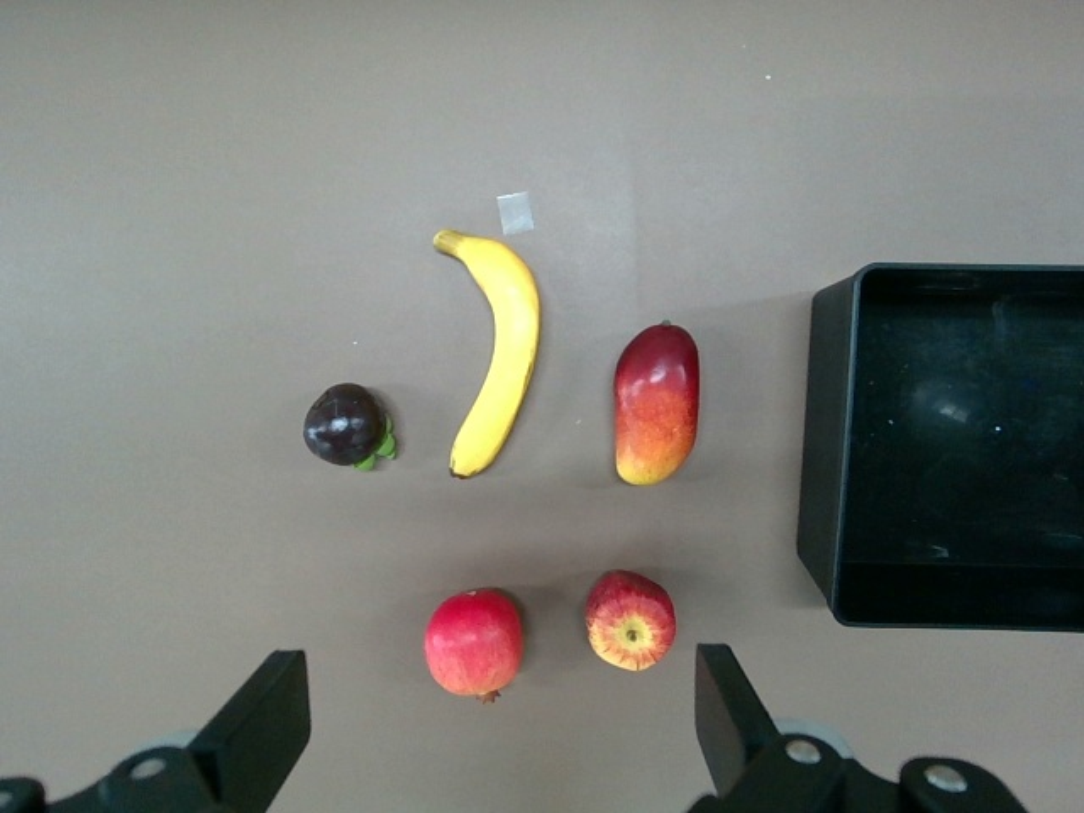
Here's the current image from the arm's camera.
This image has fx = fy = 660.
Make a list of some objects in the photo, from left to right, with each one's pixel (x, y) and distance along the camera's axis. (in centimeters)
yellow banana: [508, 287], 48.6 cm
red apple: [630, 619], 47.8 cm
red apple: [656, 388], 46.6 cm
black plastic bin: [942, 476], 52.4 cm

